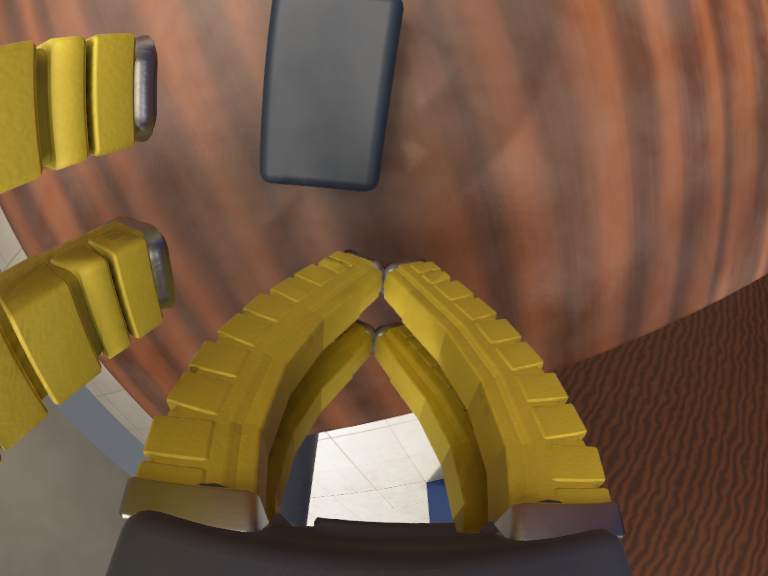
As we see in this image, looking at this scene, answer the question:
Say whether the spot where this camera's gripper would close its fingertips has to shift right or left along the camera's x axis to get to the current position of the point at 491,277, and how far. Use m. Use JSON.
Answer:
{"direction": "right", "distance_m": 0.065}

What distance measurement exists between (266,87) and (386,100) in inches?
1.87

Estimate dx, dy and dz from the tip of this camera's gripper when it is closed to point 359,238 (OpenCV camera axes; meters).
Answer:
(-0.011, -0.034, 0.045)

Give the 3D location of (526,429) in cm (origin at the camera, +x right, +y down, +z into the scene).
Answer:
(3.2, 3.2, 7.2)

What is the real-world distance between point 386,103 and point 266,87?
0.048 meters

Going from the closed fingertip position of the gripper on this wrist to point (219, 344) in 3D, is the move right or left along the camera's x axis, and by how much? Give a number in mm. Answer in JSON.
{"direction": "left", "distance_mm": 38}

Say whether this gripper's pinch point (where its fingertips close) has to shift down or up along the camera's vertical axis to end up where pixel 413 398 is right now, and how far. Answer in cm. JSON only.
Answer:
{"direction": "down", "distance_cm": 3.2}

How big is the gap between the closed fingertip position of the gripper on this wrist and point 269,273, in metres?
0.086

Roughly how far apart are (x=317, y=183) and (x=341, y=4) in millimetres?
74

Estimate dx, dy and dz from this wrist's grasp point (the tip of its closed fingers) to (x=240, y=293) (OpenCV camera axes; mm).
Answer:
(-86, -4, 62)

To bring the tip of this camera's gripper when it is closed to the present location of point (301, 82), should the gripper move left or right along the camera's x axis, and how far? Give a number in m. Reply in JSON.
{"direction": "left", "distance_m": 0.029}

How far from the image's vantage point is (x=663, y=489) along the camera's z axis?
0.701 m

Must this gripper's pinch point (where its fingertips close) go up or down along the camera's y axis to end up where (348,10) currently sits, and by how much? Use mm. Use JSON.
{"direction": "up", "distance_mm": 110}

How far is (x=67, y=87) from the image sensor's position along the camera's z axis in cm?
2.5

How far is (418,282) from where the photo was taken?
122 millimetres

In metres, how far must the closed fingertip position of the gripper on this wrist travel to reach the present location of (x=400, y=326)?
0.013

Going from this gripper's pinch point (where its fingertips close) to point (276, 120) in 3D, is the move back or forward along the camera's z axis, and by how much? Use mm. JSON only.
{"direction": "back", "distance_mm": 20}

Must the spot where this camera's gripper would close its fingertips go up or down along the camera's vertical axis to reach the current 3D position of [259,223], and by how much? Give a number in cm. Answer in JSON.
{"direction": "up", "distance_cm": 4.2}

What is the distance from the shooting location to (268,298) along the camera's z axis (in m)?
0.101

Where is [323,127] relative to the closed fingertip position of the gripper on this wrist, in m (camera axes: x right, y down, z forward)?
(-0.021, -0.070, -0.017)
